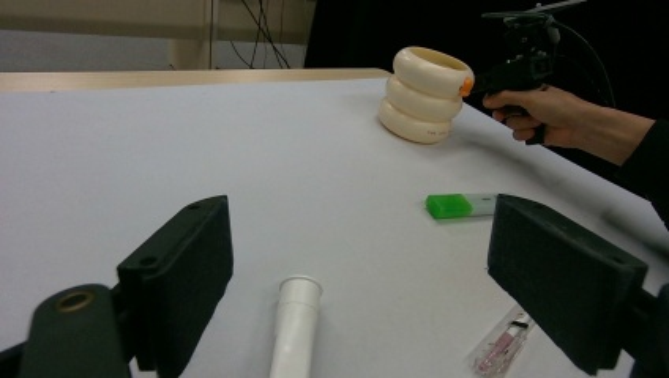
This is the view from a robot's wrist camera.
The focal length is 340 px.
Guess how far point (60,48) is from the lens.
About 1.776 meters
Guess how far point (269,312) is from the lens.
About 0.207 meters
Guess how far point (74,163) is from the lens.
About 0.267 meters
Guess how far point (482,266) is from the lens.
About 0.288 meters
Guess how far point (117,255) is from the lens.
About 0.211 meters
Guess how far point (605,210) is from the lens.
About 0.424 meters
